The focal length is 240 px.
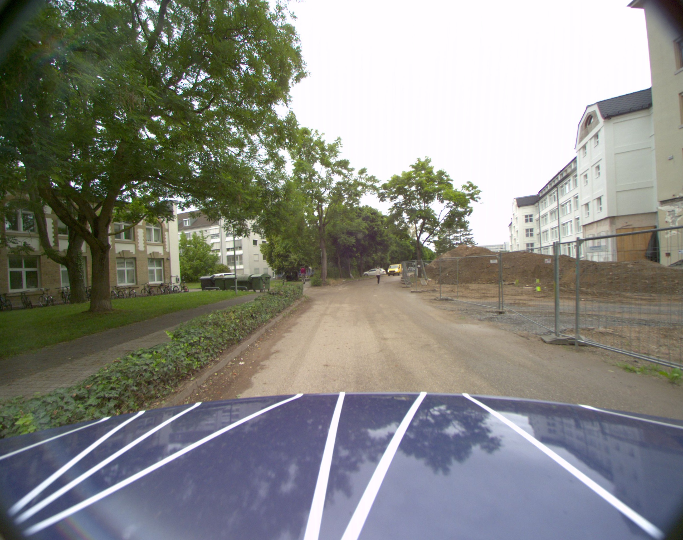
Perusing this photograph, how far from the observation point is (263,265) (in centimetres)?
5257

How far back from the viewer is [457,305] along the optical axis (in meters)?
10.7

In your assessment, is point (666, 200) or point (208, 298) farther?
point (666, 200)

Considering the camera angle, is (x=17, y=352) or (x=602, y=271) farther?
(x=602, y=271)

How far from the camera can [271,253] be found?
38.7 meters

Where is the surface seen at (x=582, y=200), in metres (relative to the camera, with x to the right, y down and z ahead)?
(32.80, -9.90, 32.86)

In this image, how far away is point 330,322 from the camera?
310 inches

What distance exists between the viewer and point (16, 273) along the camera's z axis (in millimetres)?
16909

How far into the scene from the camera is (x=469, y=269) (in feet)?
66.2

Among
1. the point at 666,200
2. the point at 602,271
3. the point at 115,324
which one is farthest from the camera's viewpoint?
the point at 666,200

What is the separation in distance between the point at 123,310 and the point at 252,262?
1590 inches

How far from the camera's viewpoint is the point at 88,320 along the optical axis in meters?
7.90

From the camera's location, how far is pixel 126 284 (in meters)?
19.5

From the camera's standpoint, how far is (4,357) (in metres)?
4.72

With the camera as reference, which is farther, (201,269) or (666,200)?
(201,269)

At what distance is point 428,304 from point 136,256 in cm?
2310

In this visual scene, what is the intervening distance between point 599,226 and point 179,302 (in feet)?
146

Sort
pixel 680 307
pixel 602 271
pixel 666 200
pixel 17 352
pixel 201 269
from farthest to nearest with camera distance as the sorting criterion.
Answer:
pixel 201 269
pixel 666 200
pixel 602 271
pixel 680 307
pixel 17 352

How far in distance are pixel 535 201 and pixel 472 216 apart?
214ft

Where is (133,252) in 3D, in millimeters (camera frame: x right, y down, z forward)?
(-17325, -1644, 19859)

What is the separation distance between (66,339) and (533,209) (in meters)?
86.3

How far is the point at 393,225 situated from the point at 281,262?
64.3 feet

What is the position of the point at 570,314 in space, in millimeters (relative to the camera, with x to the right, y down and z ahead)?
(7489, 1369, 7904)
